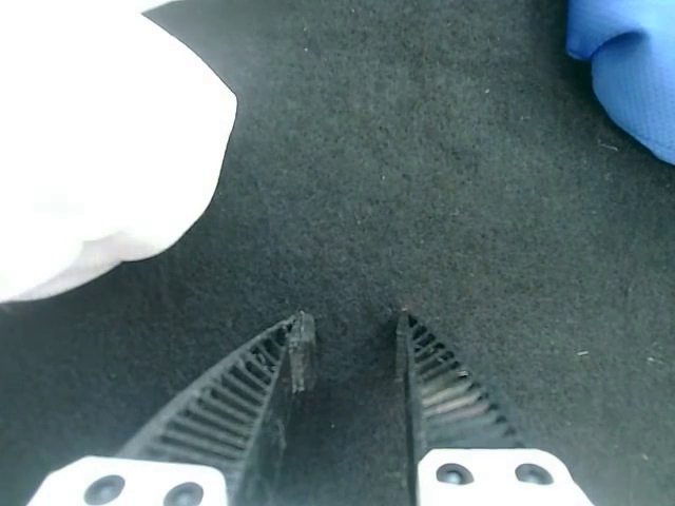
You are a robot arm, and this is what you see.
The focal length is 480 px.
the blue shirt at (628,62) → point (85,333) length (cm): 15.5
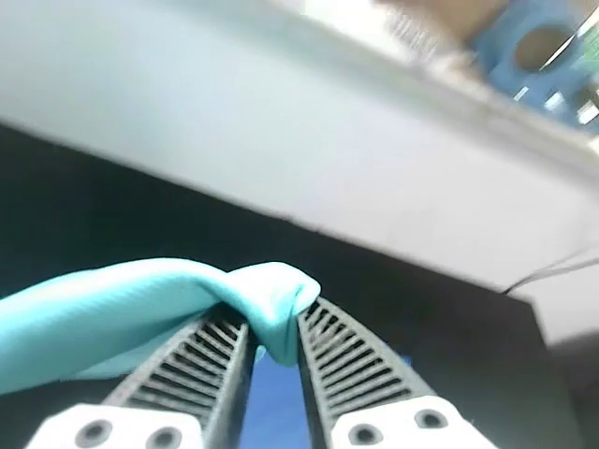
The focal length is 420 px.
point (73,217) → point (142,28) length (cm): 20.9
